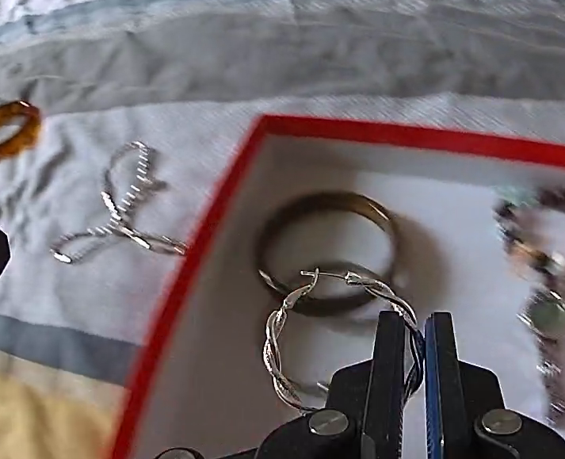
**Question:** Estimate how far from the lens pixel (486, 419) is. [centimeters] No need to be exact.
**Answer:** 8 centimeters

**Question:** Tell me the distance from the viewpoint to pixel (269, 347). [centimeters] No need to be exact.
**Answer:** 23 centimeters

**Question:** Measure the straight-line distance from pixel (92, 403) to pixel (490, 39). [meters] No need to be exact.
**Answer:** 0.38 meters

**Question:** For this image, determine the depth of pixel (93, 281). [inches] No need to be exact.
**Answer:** 11 inches

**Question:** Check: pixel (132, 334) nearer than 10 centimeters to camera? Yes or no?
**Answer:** no

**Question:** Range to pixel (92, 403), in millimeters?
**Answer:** 228 millimeters

